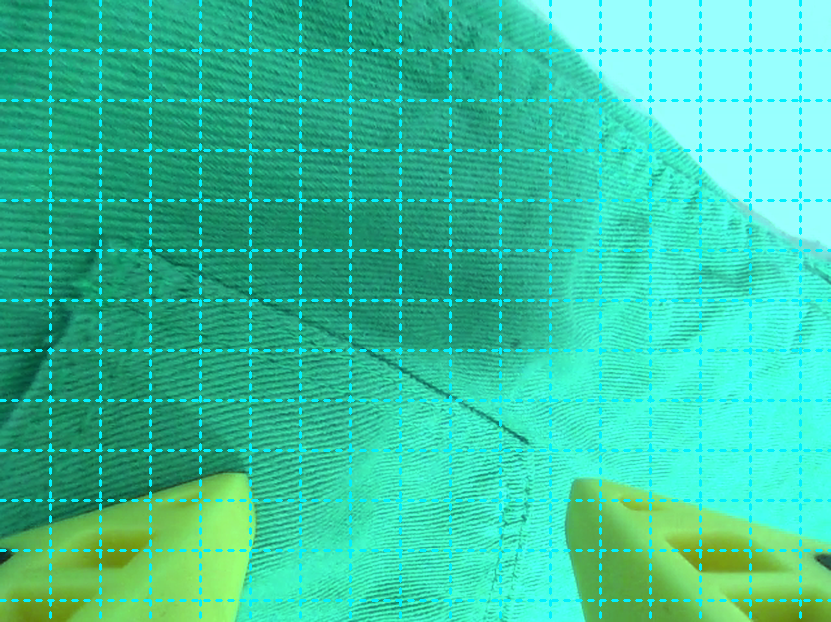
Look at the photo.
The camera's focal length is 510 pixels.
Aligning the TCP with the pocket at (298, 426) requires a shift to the left.
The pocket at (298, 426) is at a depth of 0.09m.
